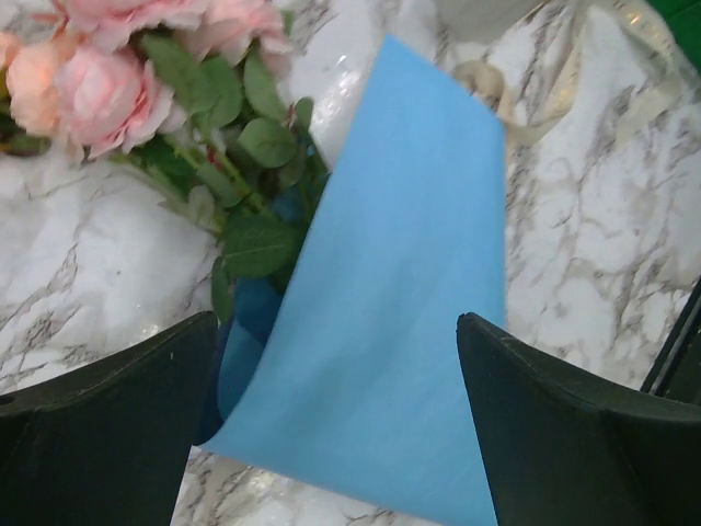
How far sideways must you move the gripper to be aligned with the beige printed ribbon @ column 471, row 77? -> I'd say 113 mm to the right.
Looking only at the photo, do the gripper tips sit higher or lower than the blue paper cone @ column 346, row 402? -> In the photo, the gripper tips appear higher than the blue paper cone @ column 346, row 402.
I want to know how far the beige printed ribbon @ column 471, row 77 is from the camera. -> About 384 mm from the camera.
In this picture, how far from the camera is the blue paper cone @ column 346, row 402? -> It's about 240 mm away.
